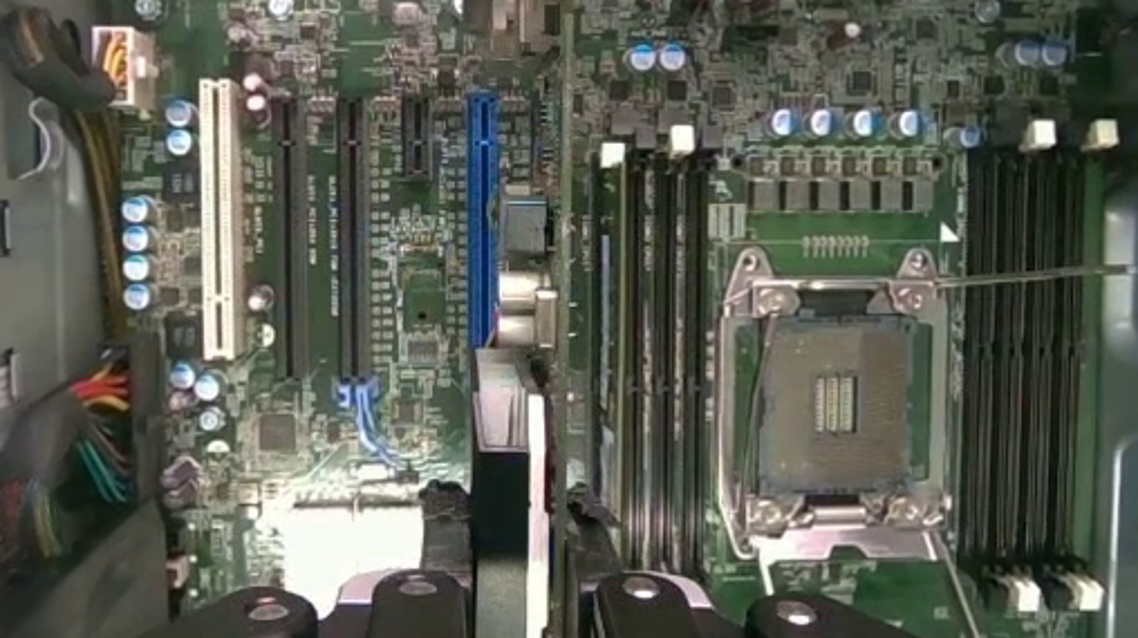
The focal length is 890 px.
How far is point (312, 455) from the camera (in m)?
0.28
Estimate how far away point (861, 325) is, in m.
0.29
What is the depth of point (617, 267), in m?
0.28
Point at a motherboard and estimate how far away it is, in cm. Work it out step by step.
Position in the image: (753, 166)
Opposite edges: (138, 324), (1096, 302)
Apparent size = sqrt((1096 - 138)^2 + (324 - 302)^2) = 958 px
Physical size: about 31.3 cm
Distance from the camera = focal length * physical size / apparent size = 890 * 31.3 / 958 = 29.1 cm
